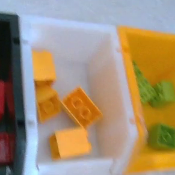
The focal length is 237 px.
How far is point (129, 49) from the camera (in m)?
0.314
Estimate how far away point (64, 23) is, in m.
0.272
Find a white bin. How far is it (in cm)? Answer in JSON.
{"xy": [70, 167], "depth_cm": 25.8}
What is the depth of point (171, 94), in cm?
34.5
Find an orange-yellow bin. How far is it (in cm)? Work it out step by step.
Location: (172, 153)
Edges: (166, 34), (172, 168)
Size in pixels = √((172 - 166)² + (168 - 34)²) = 134 px
Actual size ≈ 17.8 cm
Distance = focal length × actual size / size in pixels = 237 × 17.8 / 134 = 31.5 cm
